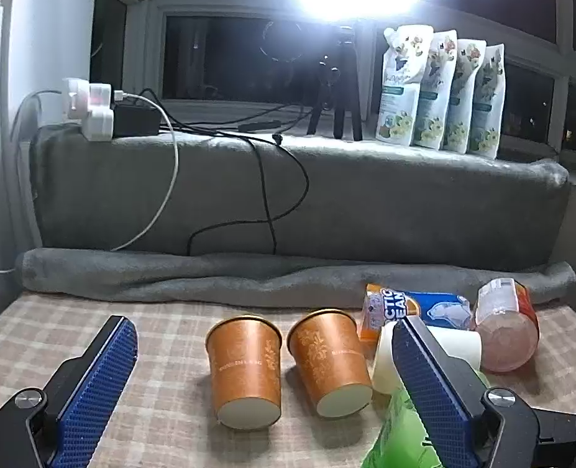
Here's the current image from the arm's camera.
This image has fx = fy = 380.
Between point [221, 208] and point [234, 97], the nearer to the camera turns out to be point [221, 208].
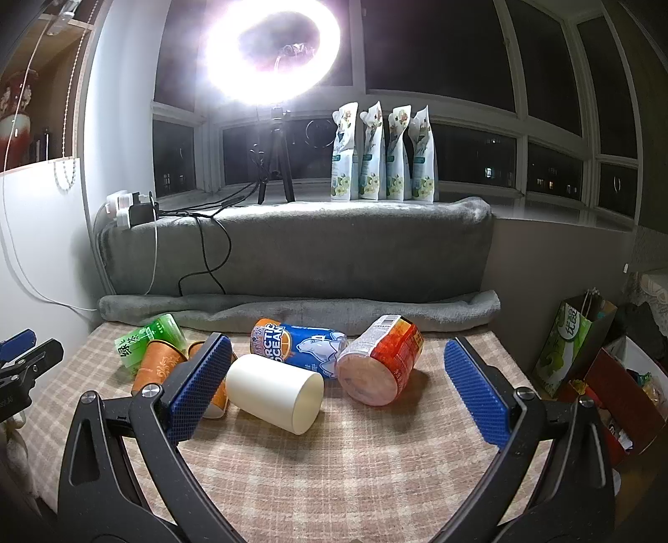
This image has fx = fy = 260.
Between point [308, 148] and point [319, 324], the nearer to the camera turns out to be point [319, 324].
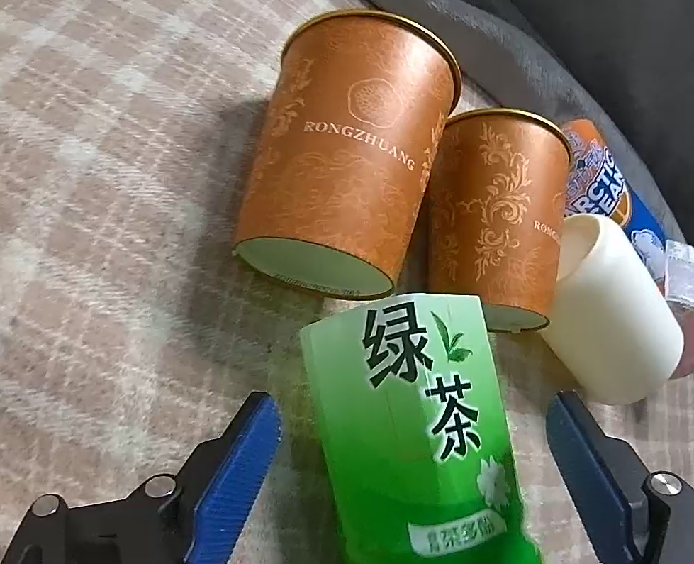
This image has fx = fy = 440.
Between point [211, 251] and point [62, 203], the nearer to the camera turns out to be point [62, 203].
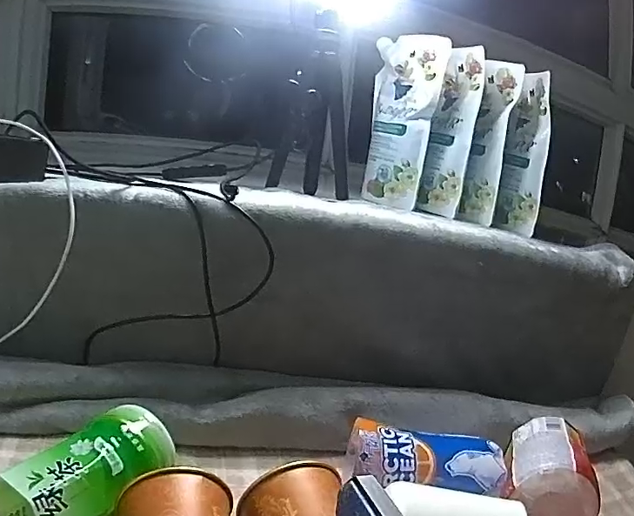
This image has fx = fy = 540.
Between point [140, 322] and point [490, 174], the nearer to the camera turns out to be point [140, 322].
